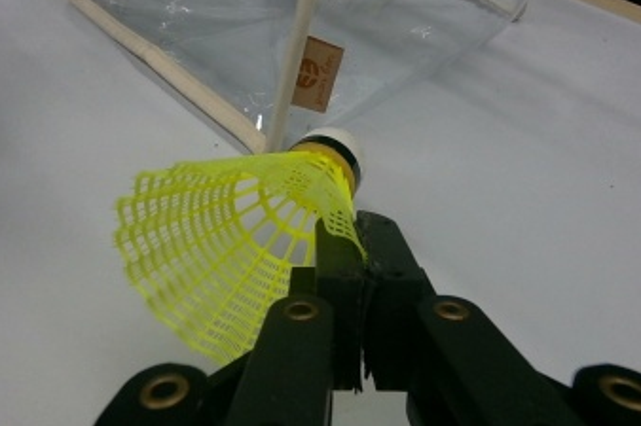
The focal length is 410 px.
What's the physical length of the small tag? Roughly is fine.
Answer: 3 centimeters.
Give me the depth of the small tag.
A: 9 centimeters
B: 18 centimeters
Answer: B
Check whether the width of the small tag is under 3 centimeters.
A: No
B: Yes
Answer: B
